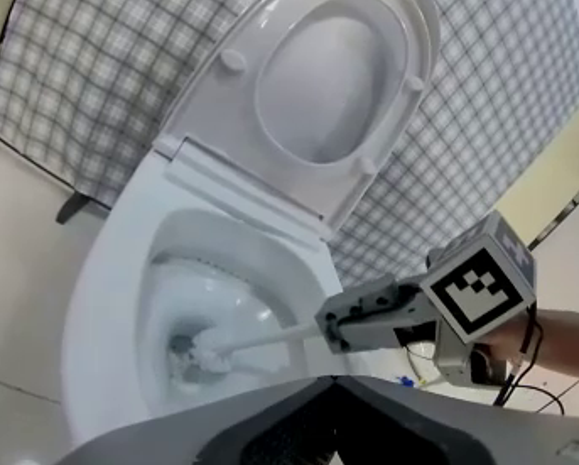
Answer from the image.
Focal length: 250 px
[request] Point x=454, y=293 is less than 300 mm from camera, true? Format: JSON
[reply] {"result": true}
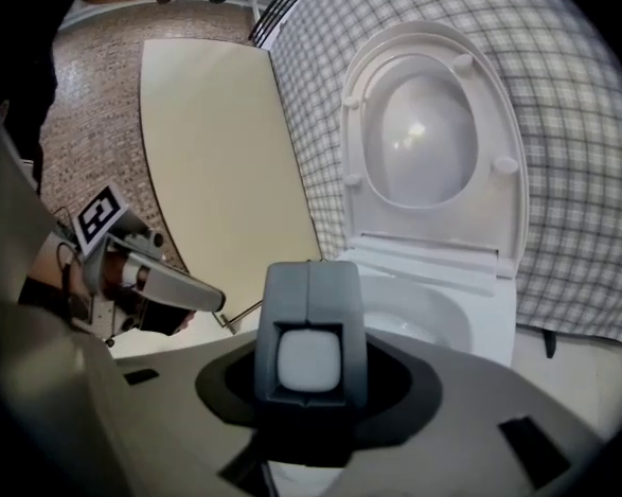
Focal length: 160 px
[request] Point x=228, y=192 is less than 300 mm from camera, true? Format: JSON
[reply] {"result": false}
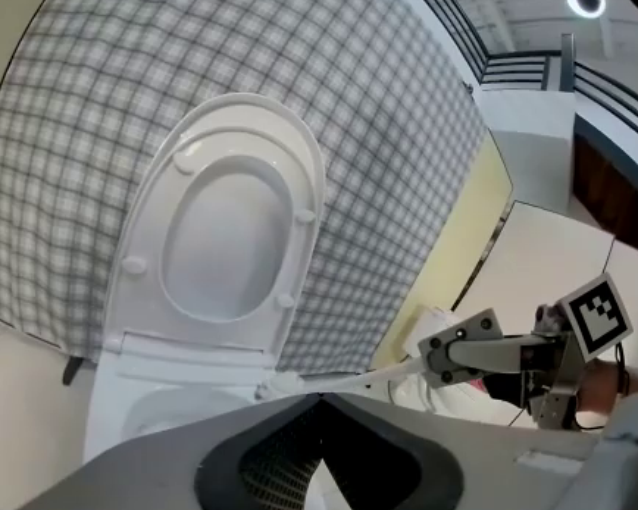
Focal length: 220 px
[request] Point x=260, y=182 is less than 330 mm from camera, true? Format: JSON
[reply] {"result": false}
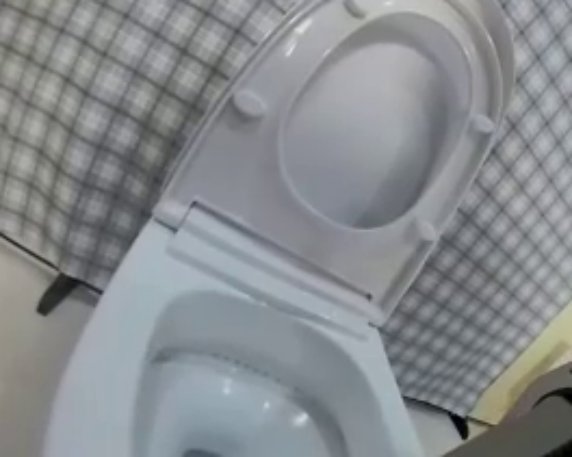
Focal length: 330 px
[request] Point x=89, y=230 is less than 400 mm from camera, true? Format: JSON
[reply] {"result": false}
